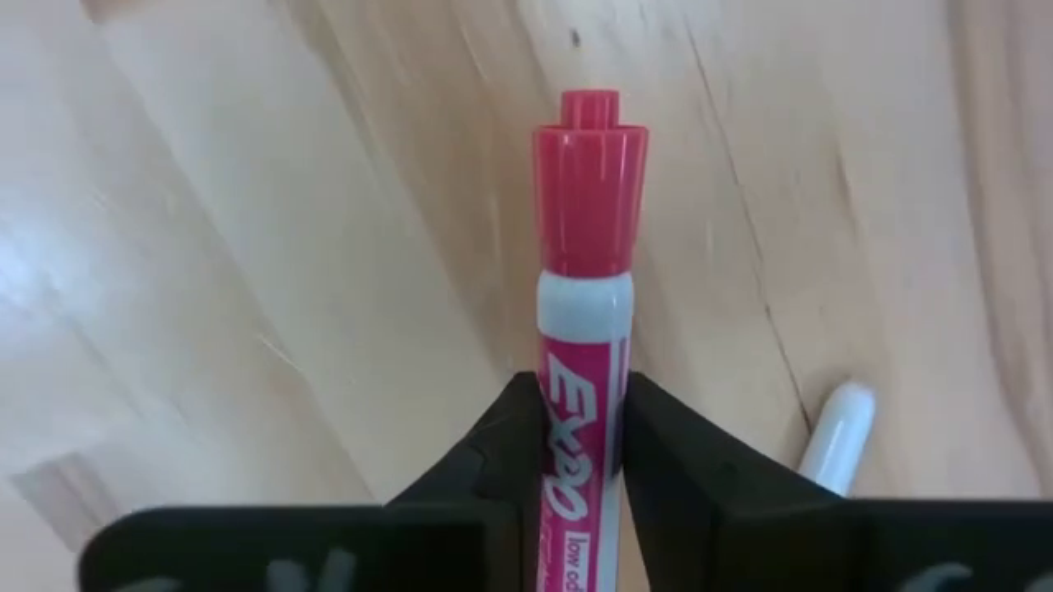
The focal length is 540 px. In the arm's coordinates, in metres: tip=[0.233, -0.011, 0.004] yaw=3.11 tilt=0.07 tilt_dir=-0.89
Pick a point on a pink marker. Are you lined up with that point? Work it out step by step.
Pink marker: pixel (589, 150)
Where the gripper would land: (580, 388)
Gap right in the picture ≈ 0.000 m
Gap up in the picture ≈ 0.047 m
Picture right, in the arm's axes = (cos(yaw), sin(yaw)) = (cos(3.11), sin(3.11)) = (-1.000, 0.032)
Picture up, in the arm's axes = (-sin(yaw), cos(yaw)) = (-0.032, -1.000)
Move = gap right * picture right + gap up * picture up = 0.000 * (-1.000, 0.032) + 0.047 * (-0.032, -1.000) = (-0.002, -0.047) m
Target = tip + move = (0.233, -0.011) + (-0.002, -0.047) = (0.231, -0.058) m
Length of the move = sqrt((-0.002)^2 + (-0.047)^2) = 0.047 m
Lined up (within 0.02 m)? 0.047 >= 0.02, so no
